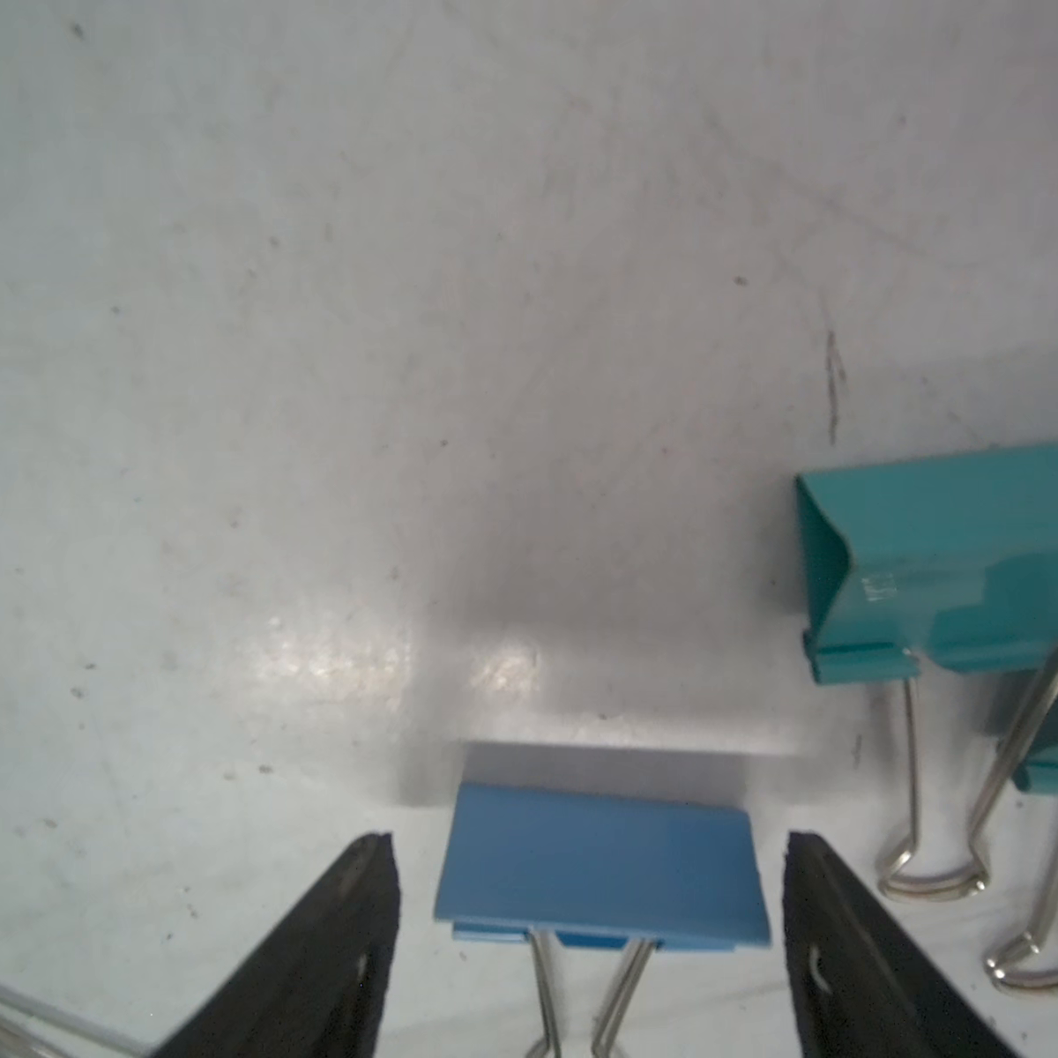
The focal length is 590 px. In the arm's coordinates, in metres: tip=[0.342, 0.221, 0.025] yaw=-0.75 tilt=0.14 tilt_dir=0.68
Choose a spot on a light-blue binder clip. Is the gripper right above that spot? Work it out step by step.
Light-blue binder clip: pixel (602, 869)
Spot straight below the gripper: (593, 868)
Offset right in the image ≈ 0.001 m
Offset up in the image ≈ 0.001 m
Image right, in the arm's axes = (cos(yaw), sin(yaw)) = (cos(-0.75), sin(-0.75)) = (0.732, -0.682)
Image up, in the arm's axes = (-sin(yaw), cos(yaw)) = (0.682, 0.732)
Move = offset right × image right + offset up × image up = 0.001 × (0.732, -0.682) + 0.001 × (0.682, 0.732) = (0.001, 0.000) m
Goal = tip + move = (0.342, 0.221) + (0.001, 0.000) = (0.343, 0.221) m
Length of the move = √(0.001² + 0.000²) = 0.001 m
Lined up (within 0.02 m)? 0.001 < 0.02, so yes
